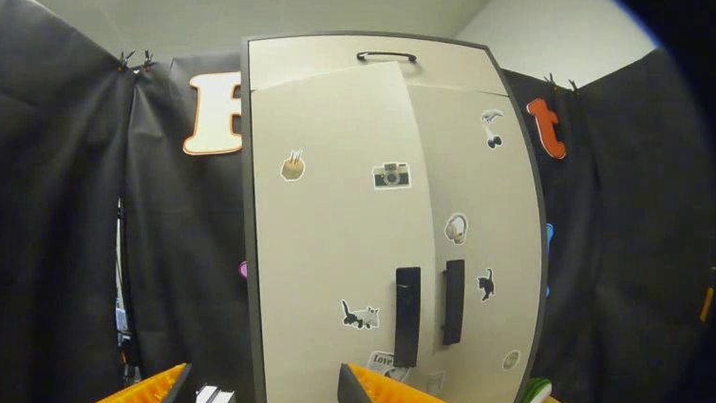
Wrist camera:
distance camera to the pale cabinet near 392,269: 35.8 centimetres.
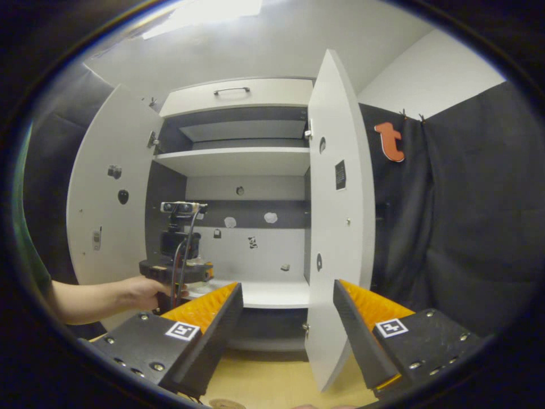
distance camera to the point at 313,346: 30.5 centimetres.
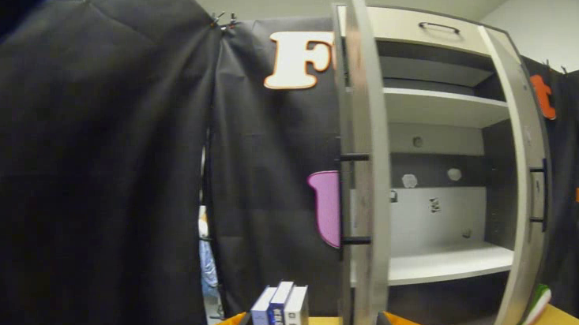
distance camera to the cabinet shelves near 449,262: 47.6 centimetres.
